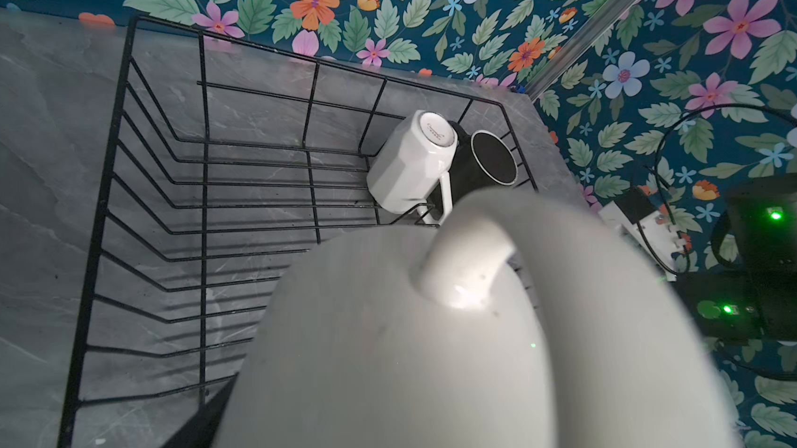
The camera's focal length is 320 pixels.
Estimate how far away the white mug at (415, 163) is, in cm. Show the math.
Real size ≈ 12.0 cm
Endpoints: (403, 213), (429, 111)
Size in pixels = √((429 − 403)² + (213 − 111)²) = 105 px
Depth = focal length × real size ÷ size in pixels = 320 × 12.0 ÷ 105 = 36.6 cm
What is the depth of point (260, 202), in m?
0.367
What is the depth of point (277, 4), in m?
0.449
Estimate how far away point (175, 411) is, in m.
0.259
